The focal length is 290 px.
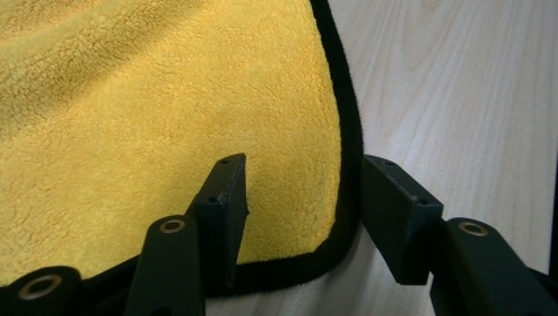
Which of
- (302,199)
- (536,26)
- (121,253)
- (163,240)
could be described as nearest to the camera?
(163,240)

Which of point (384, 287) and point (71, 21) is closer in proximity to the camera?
point (384, 287)

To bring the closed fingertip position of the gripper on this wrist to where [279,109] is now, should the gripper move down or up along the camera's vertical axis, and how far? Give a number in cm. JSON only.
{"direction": "up", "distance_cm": 2.8}

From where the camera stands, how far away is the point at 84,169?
101 mm

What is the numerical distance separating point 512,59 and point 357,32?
0.252 feet

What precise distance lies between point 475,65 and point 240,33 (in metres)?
0.115

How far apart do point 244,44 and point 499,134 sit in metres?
0.120

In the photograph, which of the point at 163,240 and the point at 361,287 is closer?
the point at 163,240

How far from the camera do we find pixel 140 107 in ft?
0.374

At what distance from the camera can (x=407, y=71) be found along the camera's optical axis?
0.448 feet

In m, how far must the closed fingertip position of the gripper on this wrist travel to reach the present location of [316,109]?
0.032

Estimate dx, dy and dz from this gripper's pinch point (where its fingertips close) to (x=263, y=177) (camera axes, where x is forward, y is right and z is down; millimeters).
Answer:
(-14, -15, -1)

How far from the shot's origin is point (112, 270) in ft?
0.203

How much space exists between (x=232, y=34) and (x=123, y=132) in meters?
0.065

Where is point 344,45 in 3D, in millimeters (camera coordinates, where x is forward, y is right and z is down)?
(143, 33, -57)

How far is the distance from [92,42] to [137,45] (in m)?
0.017

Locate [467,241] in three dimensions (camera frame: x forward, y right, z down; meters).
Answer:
(0.061, 0.041, 0.018)

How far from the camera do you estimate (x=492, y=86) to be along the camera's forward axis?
13.3 centimetres

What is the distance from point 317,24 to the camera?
14.5cm

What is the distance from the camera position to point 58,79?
11.4cm

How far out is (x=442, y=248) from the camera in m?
0.066

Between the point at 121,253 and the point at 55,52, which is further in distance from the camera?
the point at 55,52

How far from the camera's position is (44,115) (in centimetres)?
11.0

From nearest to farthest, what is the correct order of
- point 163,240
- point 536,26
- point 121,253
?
1. point 163,240
2. point 121,253
3. point 536,26

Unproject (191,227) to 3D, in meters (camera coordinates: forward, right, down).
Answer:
(0.066, -0.020, 0.016)

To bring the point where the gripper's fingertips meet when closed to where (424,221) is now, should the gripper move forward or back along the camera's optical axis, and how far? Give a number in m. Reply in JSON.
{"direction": "back", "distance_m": 0.045}

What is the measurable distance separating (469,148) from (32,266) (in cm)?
16.6
